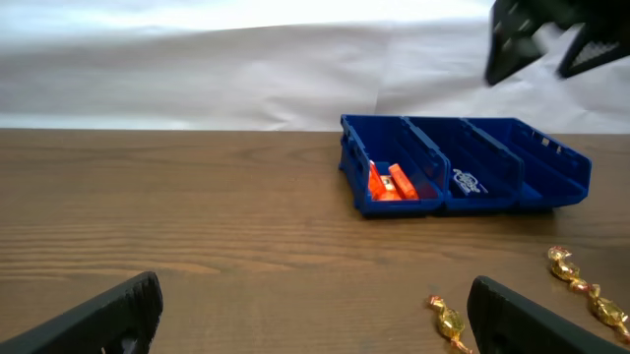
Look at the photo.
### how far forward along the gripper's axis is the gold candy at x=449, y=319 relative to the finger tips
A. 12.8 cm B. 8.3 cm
A. 12.8 cm

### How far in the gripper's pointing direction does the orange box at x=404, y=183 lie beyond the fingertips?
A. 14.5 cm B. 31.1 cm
B. 31.1 cm

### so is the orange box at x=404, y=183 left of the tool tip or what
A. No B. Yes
A. No

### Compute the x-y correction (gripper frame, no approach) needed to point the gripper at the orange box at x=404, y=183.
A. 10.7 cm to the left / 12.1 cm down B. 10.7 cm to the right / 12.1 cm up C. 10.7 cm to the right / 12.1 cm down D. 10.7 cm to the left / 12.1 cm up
C. 10.7 cm to the right / 12.1 cm down

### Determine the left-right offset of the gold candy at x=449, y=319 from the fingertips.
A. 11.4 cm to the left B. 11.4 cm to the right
B. 11.4 cm to the right

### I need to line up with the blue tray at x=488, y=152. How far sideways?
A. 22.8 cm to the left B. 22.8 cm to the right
B. 22.8 cm to the right

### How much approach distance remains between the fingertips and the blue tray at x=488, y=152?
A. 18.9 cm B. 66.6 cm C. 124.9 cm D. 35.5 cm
D. 35.5 cm

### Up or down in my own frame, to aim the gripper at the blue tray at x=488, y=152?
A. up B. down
B. down

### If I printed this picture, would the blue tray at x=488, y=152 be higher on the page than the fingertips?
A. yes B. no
A. yes

